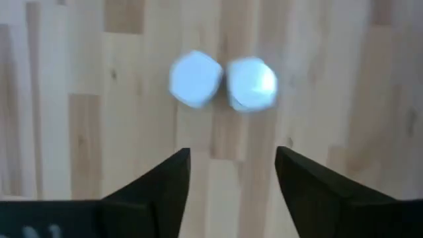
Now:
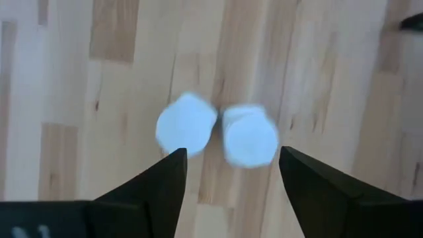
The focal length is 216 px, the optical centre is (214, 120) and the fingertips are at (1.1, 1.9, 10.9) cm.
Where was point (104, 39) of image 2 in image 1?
[115, 15]
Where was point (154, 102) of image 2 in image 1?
[164, 65]
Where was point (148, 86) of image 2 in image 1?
[158, 52]
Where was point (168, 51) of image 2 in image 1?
[174, 19]
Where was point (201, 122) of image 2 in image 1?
[207, 72]
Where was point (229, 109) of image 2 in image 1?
[232, 63]
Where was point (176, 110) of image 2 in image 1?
[187, 64]
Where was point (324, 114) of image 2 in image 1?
[319, 68]
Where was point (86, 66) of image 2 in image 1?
[101, 39]
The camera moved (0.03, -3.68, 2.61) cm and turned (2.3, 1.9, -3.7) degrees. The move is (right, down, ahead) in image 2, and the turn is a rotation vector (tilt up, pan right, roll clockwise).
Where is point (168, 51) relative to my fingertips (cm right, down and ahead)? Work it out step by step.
In image 1: (174, 19)
Lens distortion: small
Corrected for the turn = (174, 19) rotated by (-2.3, -1.9, 3.7) degrees = (174, 26)
Shift in y = 26 - 51 = -25 px
Pixels from centre = 26 - 120 = -94 px
Depth = (focal length * move down - pixels from centre * move ahead) / shift = (216 * (-3.68) - (-94) * 2.61) / (-25) = (-794.88 - (-245.34)) / (-25) = -549.54 / (-25) = 22.0 cm
Right of the camera = (x - centre x) * depth / focal length = (168 - 214) * 22.0 / 216 = -4.7 cm
Down from the camera = (y - centre y) * depth / focal length = (51 - 120) * 22.0 / 216 = -7.0 cm
From the fingertips = (right, down, depth) - fingertips = (-4.7, -7.0, 22.0) - (1.1, 1.9, 10.9) = (-5.8, -8.9, 11.1) cm
Between the fingers? no
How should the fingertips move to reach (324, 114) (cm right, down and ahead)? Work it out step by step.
In image 1: (319, 68)
Lens distortion: small
Corrected for the turn = (319, 68) rotated by (-2.3, -1.9, 3.7) degrees = (312, 84)
Shift in y = 84 - 114 = -30 px
Pixels from centre = 84 - 120 = -36 px
Depth = (focal length * move down - pixels from centre * move ahead) / shift = (216 * (-3.68) - (-36) * 2.61) / (-30) = (-794.88 - (-93.96)) / (-30) = -700.92 / (-30) = 23.4 cm
Right of the camera = (x - centre x) * depth / focal length = (324 - 214) * 23.4 / 216 = 11.9 cm
Down from the camera = (y - centre y) * depth / focal length = (114 - 120) * 23.4 / 216 = -0.6 cm
From the fingertips = (right, down, depth) - fingertips = (11.9, -0.6, 23.4) - (1.1, 1.9, 10.9) = (10.8, -2.5, 12.5) cm
Between the fingers? no
